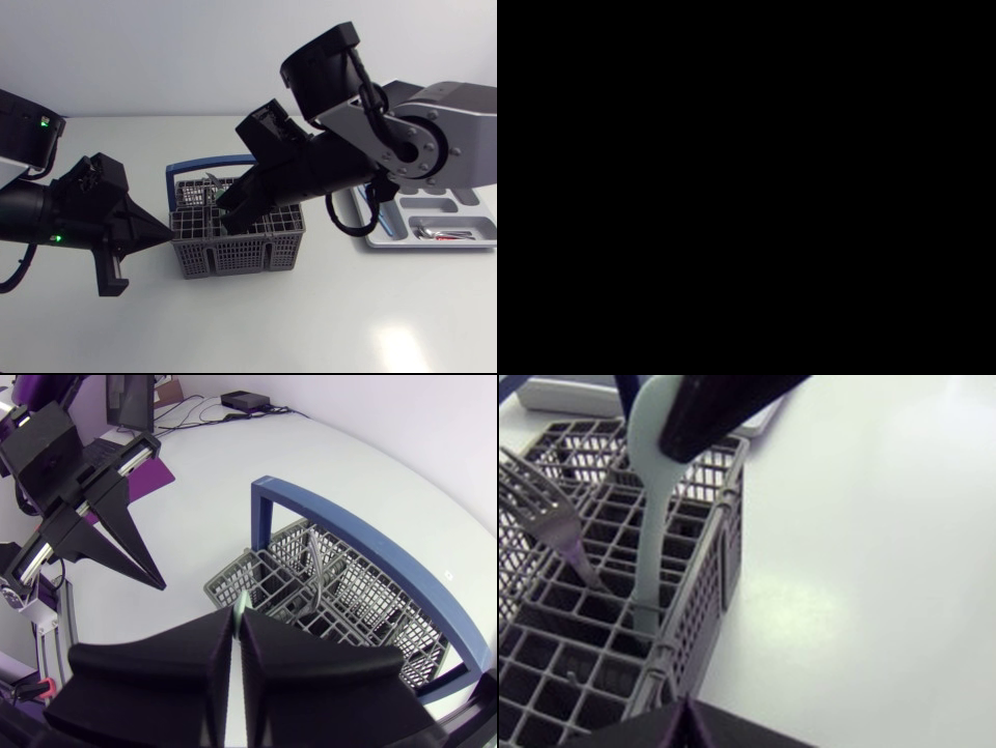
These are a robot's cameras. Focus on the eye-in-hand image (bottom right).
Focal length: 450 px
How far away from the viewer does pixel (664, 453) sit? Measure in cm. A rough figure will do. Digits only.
12

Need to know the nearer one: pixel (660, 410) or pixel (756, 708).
pixel (660, 410)

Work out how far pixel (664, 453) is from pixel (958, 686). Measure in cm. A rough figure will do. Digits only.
28

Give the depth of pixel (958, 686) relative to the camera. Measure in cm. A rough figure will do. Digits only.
30

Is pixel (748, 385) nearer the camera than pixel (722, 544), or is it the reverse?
pixel (748, 385)

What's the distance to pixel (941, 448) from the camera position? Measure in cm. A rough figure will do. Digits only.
50

